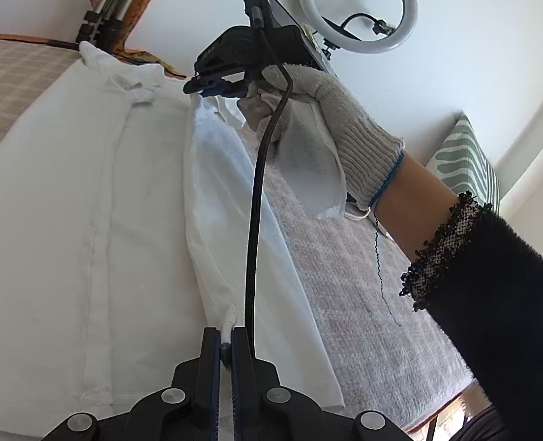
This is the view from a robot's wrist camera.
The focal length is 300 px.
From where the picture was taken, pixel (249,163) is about 32.0 cm away.
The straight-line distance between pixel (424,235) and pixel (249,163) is 19.2 cm.
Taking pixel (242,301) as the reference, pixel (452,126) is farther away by 71.0 cm.
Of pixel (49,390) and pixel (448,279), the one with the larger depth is pixel (448,279).
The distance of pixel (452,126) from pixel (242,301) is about 103.8 cm.
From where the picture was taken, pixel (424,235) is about 20.4 cm away.
